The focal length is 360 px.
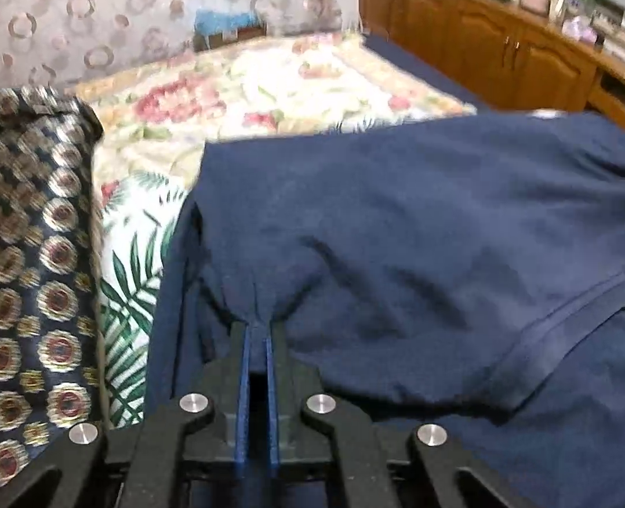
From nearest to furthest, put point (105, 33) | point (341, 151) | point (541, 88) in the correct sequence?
point (341, 151) < point (541, 88) < point (105, 33)

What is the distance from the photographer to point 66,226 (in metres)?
0.12

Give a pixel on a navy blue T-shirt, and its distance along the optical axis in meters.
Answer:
(442,251), 0.155 meters

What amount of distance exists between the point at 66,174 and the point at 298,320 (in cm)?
12.5

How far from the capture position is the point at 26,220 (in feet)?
0.38

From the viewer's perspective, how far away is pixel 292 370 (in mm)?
87

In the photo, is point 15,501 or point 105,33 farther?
point 105,33

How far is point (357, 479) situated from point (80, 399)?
3.64 inches

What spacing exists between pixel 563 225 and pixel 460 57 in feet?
5.28

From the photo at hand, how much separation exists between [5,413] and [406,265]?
0.527 feet

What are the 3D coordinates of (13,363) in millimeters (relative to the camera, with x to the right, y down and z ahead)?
(-98, 38, 85)

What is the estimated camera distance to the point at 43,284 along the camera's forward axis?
10.4 centimetres

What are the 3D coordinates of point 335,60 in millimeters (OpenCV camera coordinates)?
(95, -629, 1053)

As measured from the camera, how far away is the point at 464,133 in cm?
23.0

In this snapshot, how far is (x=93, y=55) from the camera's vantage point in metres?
1.34

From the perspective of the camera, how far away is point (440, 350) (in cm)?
12.8

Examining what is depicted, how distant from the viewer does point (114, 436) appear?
0.06 metres

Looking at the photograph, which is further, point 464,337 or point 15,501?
point 464,337
